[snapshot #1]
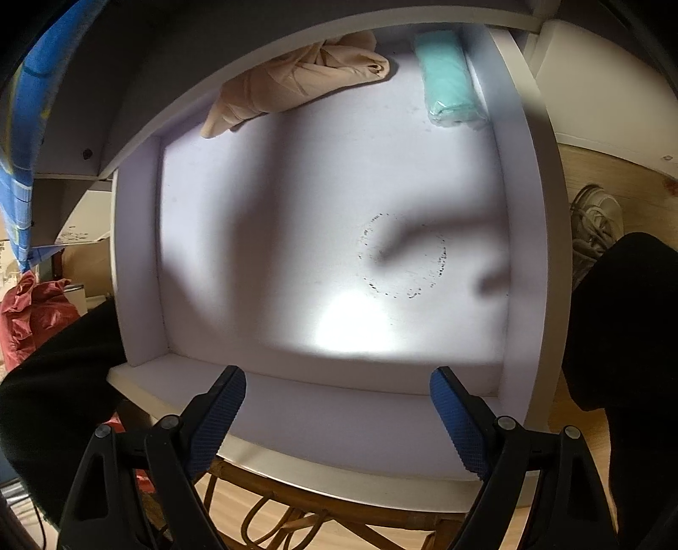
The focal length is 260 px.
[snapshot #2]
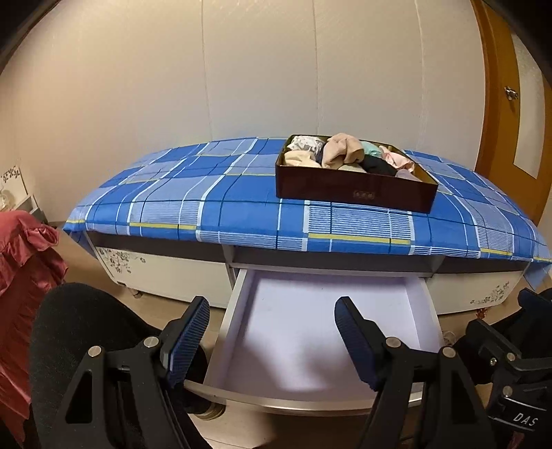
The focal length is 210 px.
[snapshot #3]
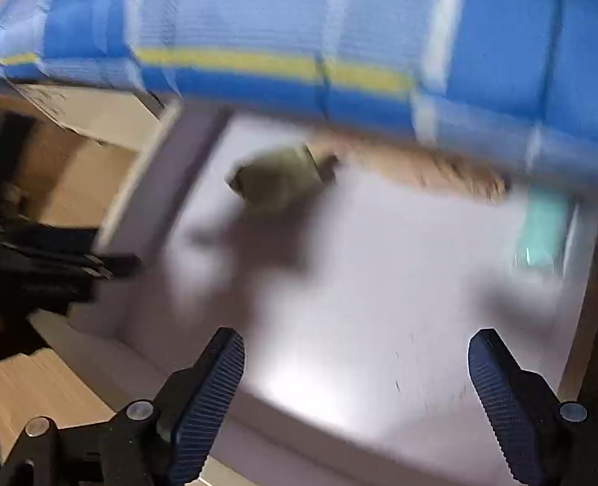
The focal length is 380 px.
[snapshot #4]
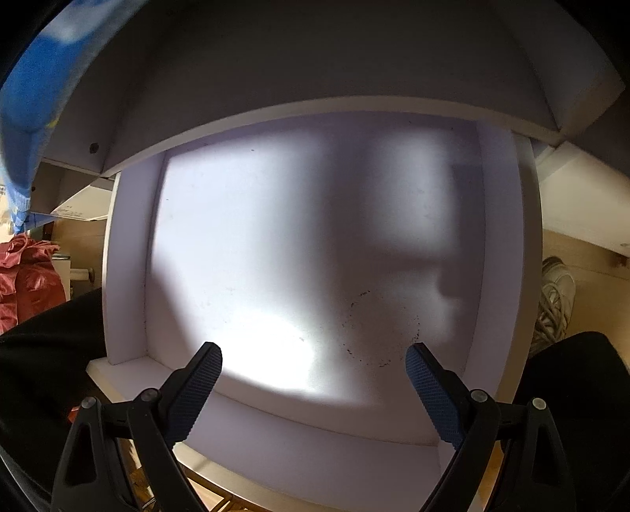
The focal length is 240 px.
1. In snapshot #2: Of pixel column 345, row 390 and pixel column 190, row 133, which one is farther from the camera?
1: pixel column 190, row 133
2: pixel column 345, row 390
1
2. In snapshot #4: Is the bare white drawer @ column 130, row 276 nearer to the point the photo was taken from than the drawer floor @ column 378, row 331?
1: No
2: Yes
1
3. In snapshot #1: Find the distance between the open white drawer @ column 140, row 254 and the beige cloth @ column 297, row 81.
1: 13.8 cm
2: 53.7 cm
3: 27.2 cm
3
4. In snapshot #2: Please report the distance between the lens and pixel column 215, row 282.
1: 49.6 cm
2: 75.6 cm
1
